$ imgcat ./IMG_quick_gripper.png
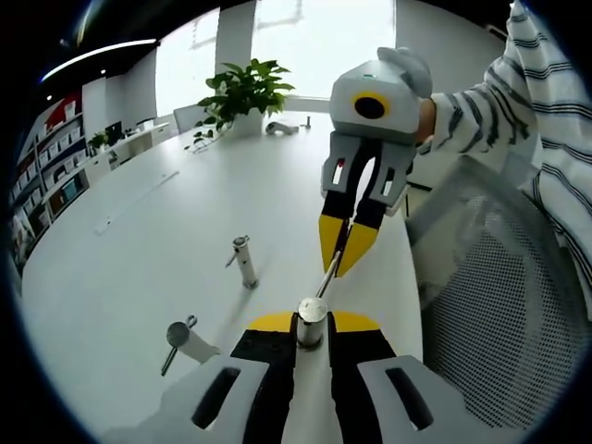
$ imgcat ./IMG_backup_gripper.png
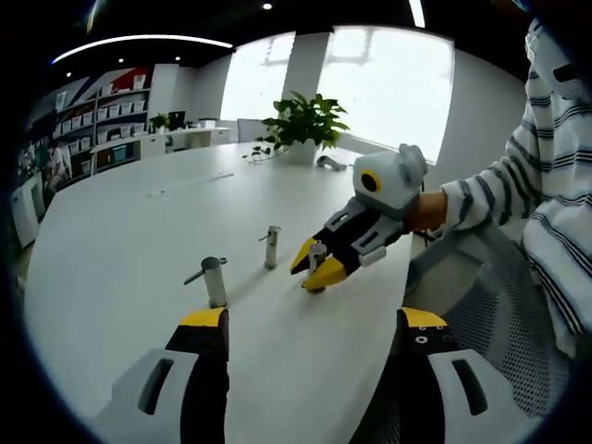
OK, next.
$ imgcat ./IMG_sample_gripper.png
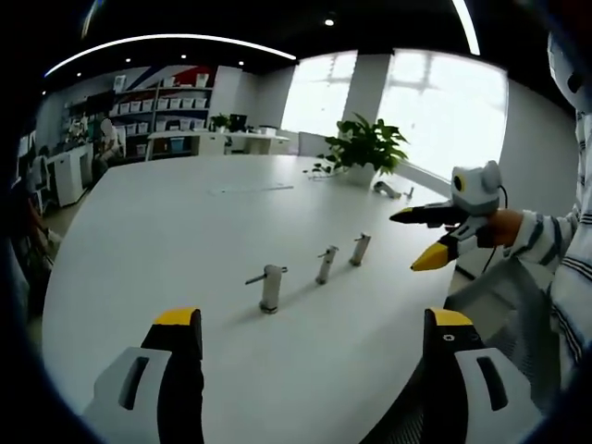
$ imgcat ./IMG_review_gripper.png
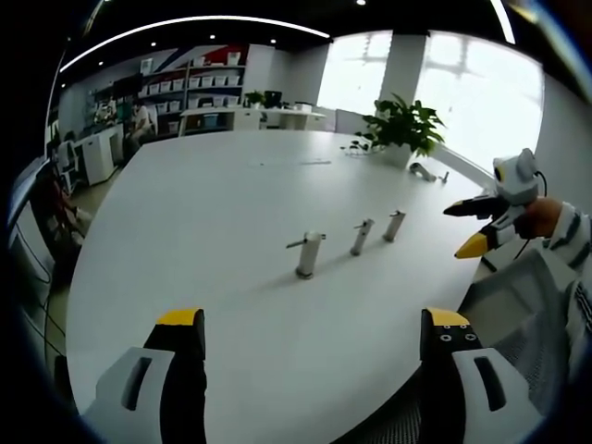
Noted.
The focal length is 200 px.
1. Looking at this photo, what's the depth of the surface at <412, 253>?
Approx. 12.8 in.
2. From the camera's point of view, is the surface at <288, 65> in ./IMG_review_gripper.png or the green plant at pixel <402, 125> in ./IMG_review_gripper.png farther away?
The surface at <288, 65> in ./IMG_review_gripper.png.
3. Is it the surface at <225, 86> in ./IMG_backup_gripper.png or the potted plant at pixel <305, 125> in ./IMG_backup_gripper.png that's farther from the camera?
The surface at <225, 86> in ./IMG_backup_gripper.png.
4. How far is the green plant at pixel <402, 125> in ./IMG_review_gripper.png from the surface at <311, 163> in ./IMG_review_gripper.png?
Approx. 20.6 in.
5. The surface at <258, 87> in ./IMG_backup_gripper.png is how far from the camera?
Approx. 113.1 in.
